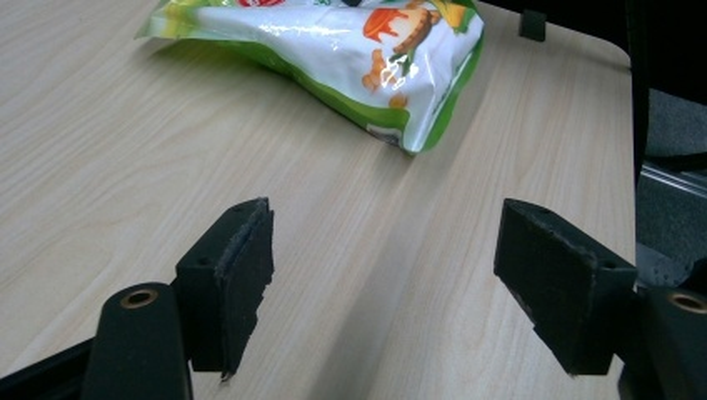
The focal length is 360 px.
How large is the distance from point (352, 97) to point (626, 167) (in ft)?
0.580

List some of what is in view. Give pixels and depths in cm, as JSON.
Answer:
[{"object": "bag", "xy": [350, 42], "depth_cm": 19.1}]

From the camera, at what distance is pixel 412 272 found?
17.0 cm

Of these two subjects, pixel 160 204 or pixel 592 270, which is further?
pixel 160 204

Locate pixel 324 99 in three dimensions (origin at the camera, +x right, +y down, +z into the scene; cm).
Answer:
(-1.6, -6.0, 21.6)

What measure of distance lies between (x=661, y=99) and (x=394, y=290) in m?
1.620

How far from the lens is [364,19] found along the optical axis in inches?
7.78

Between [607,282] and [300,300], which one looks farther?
[300,300]

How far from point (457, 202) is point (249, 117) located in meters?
0.132

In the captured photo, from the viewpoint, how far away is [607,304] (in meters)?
0.069

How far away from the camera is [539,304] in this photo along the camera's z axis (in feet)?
0.275

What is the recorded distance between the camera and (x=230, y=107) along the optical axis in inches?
8.71

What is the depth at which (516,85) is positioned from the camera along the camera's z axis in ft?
0.853

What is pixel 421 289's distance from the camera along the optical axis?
0.166 m

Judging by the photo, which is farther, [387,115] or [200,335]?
[387,115]

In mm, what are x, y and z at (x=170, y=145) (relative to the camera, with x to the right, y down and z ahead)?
(-101, -30, 201)

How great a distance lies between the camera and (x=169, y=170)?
191 millimetres

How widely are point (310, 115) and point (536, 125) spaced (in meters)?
0.147
